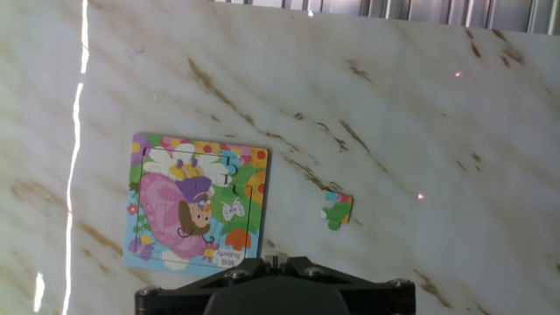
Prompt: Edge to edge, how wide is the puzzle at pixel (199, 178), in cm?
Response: 14.8 centimetres.

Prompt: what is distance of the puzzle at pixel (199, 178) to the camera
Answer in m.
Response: 0.427 metres.

